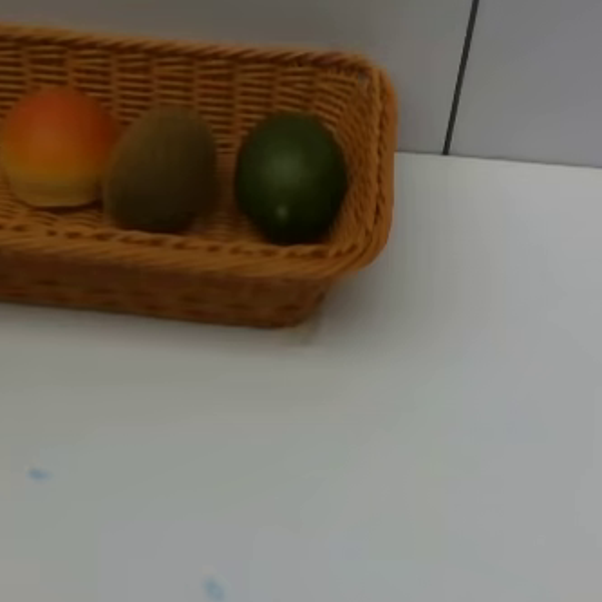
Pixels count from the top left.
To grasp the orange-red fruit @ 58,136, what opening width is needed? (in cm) The width of the orange-red fruit @ 58,136 is 6.0 cm.
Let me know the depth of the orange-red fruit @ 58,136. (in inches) The depth of the orange-red fruit @ 58,136 is 23.7 in.
